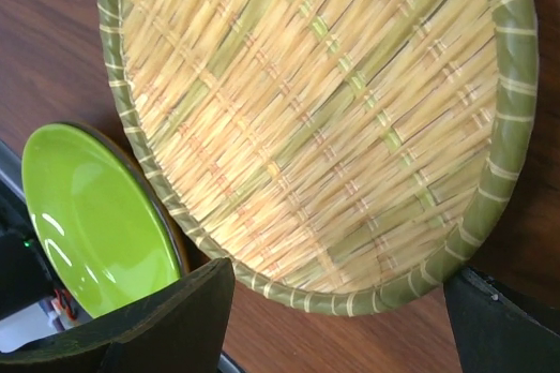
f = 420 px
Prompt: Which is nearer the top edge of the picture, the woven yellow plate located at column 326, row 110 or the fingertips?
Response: the woven yellow plate located at column 326, row 110

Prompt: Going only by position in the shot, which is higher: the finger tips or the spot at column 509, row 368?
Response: the finger tips

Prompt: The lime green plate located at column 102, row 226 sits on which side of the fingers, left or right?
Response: left

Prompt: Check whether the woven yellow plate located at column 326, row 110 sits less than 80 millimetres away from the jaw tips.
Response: yep

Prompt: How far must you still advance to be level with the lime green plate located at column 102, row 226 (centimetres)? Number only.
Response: 9.2

